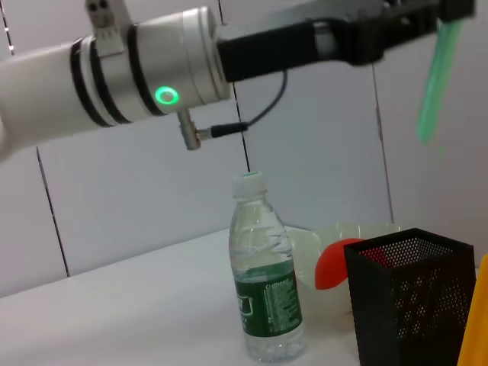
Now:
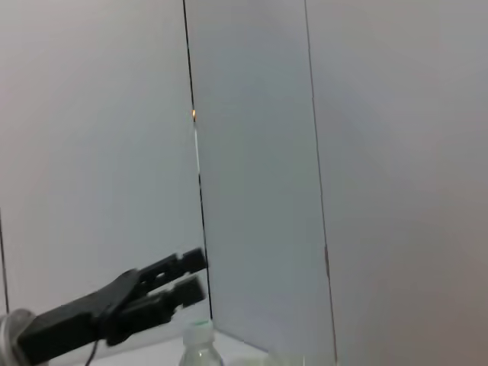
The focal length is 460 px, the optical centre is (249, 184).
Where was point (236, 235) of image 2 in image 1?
[275, 113]
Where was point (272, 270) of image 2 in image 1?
[317, 142]
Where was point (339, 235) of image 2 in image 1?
[393, 87]
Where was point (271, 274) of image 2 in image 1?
[316, 148]
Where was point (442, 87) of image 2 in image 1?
out of view
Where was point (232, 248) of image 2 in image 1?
[272, 129]
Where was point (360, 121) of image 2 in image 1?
out of view
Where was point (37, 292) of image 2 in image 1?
[79, 186]
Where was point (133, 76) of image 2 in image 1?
out of view
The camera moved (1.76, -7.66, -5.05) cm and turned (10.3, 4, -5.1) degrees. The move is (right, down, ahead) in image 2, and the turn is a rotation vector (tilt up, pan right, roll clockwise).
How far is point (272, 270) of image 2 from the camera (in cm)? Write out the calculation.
Same point in image 1: (317, 142)
Lens distortion: small
Corrected for the turn = (317, 142) rotated by (-10.3, -4, 5.1) degrees = (284, 230)
Disparity in y = 230 - 270 = -40 px
Pixels from centre = 230 - 184 = 46 px
Depth = (focal length * move down - pixels from centre * move ahead) / disparity = (460 * (-7.66) - 46 * (-5.05)) / (-40) = (-3523.6 - (-232.3)) / (-40) = -3291.3 / (-40) = 82.3 cm
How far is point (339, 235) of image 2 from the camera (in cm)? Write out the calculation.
Same point in image 1: (393, 87)
Lens distortion: small
Corrected for the turn = (393, 87) rotated by (-10.3, -4, 5.1) degrees = (360, 183)
Disparity in y = 183 - 235 = -52 px
Pixels from centre = 183 - 184 = -1 px
Depth = (focal length * move down - pixels from centre * move ahead) / disparity = (460 * (-7.66) - (-1) * (-5.05)) / (-52) = (-3523.6 - 5.05) / (-52) = -3528.65 / (-52) = 67.9 cm
